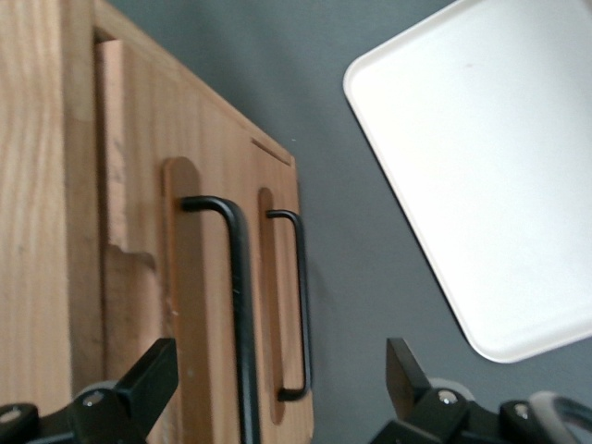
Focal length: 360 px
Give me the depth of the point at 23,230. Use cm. It's roughly 14.4 centimeters from the lens.
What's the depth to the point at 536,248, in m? About 0.383 meters.
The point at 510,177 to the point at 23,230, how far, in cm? The distance is about 42.8 centimeters.
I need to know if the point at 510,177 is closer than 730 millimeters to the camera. Yes
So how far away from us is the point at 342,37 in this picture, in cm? 44.2 centimeters, roughly.
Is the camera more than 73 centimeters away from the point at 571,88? No
